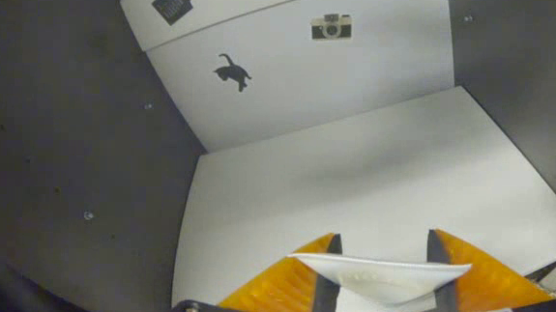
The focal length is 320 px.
For the log: distance between the white floor located at (378,178) and the white back panel located at (301,63), in metres?
approx. 0.161m
Which is farther out, point (522,267) or the white back panel located at (301,63)?
the white back panel located at (301,63)
Can you tell me whether the white floor located at (378,178) or point (330,93) is closer to the camera?
the white floor located at (378,178)
If I'm looking through this camera, how far away is point (193,19), in metres?
approx. 0.297m
